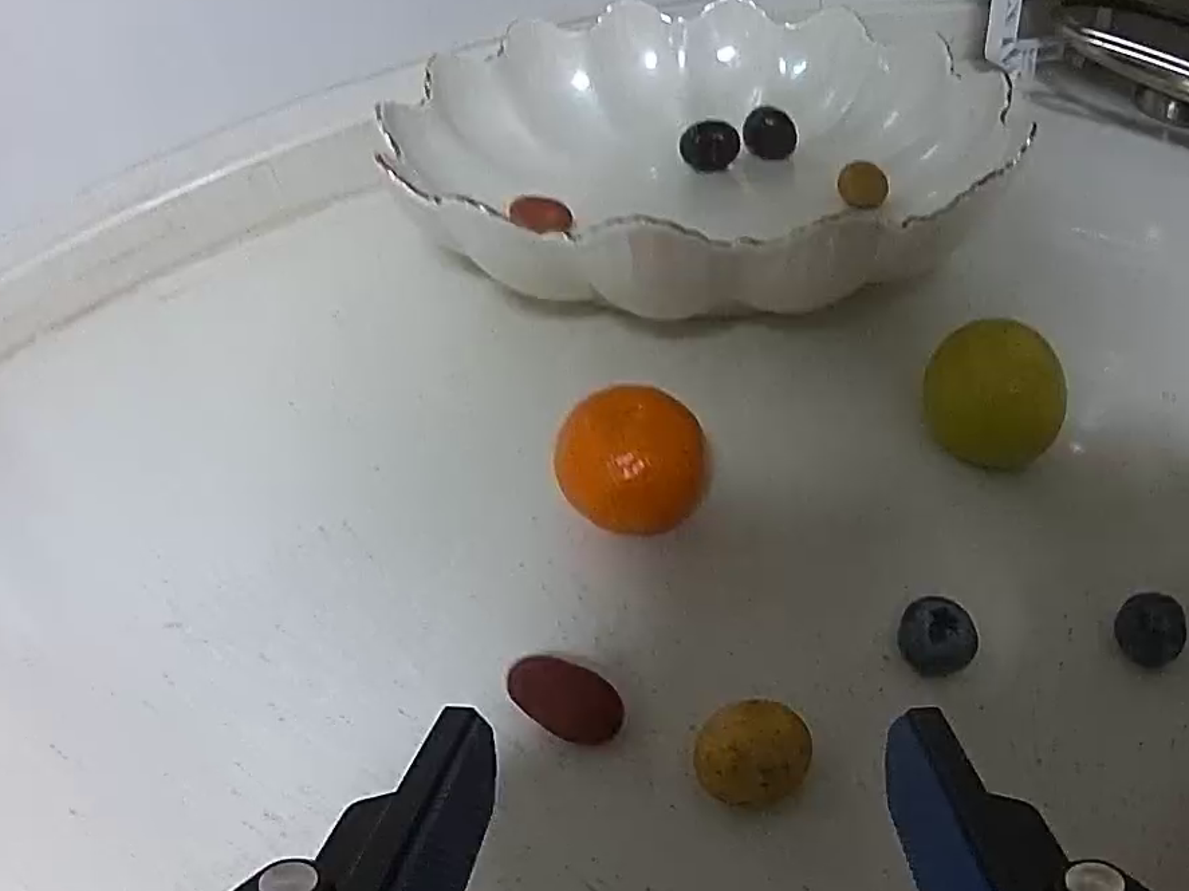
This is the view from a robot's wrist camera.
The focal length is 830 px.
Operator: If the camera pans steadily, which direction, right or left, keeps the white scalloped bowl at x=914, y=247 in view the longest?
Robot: right
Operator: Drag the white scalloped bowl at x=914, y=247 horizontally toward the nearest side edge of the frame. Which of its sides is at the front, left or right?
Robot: right
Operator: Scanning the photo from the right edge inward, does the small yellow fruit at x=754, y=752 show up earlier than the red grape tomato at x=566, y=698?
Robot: yes
